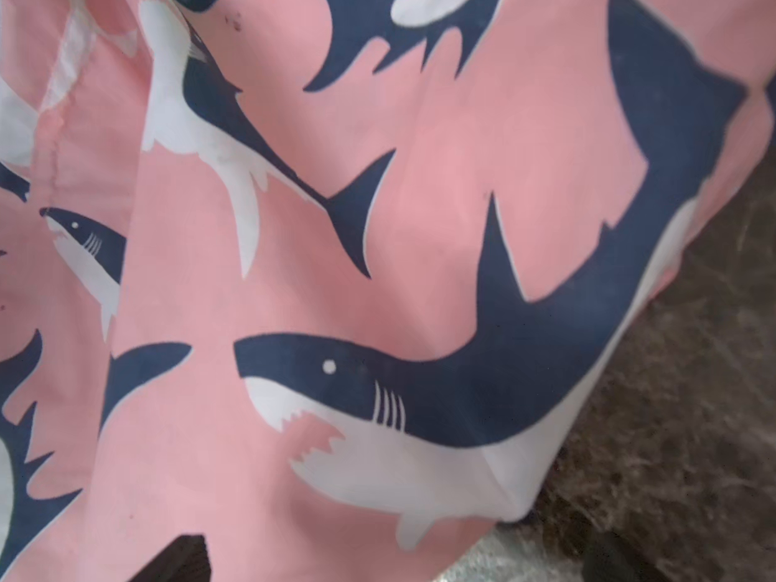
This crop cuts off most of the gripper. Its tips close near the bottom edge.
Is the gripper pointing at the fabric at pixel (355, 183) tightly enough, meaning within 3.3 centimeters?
nope
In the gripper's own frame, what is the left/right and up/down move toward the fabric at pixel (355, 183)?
1.3 centimeters to the left and 6.4 centimeters up
